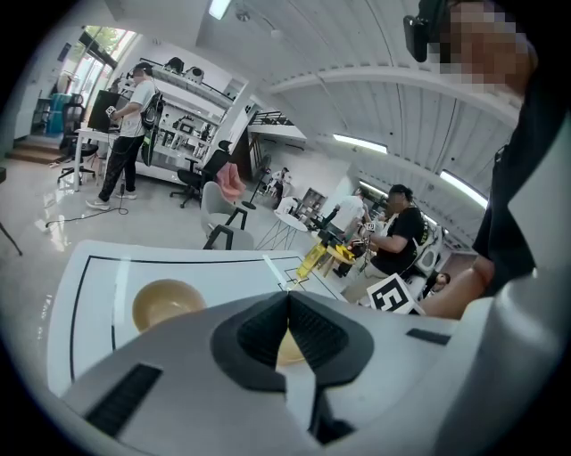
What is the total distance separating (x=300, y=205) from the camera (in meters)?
4.770

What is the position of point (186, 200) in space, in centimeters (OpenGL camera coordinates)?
(-153.3, 38.5, -178.5)

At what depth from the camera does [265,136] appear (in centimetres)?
539.3

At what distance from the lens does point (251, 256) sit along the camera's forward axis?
45.7 cm

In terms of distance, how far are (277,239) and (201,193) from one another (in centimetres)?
164.9

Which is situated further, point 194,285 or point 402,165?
point 402,165

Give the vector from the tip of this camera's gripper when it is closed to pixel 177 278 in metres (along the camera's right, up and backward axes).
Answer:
(-0.244, -0.063, -0.129)

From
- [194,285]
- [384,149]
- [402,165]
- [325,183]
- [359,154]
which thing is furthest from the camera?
[325,183]

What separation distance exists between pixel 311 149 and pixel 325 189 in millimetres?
1668

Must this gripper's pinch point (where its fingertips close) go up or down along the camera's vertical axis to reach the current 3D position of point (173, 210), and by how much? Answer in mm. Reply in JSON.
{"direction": "up", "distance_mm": 268}

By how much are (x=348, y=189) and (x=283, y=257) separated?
4.806 metres

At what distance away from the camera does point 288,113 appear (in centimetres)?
287.5

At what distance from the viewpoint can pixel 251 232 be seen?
2239 millimetres

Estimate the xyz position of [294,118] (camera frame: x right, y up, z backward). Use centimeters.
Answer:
(25.0, 288.8, -302.9)

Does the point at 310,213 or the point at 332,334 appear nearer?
the point at 332,334

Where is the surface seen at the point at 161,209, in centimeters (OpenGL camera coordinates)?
(-168.0, 21.8, -144.6)

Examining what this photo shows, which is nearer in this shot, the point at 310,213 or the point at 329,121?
the point at 329,121

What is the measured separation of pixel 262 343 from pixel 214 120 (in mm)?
2962

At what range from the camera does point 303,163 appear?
4722 millimetres

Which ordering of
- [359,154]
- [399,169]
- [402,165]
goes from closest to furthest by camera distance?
[402,165]
[399,169]
[359,154]

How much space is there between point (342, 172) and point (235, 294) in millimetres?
4751

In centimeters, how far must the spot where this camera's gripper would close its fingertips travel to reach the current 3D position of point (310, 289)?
40.7

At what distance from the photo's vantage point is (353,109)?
1.824 metres

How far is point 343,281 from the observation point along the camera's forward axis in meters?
2.553

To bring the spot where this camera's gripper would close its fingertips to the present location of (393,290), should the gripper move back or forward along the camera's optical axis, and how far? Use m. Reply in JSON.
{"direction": "forward", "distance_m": 0.051}

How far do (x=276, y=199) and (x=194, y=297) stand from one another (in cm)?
453.9

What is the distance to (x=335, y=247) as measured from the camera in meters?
1.370
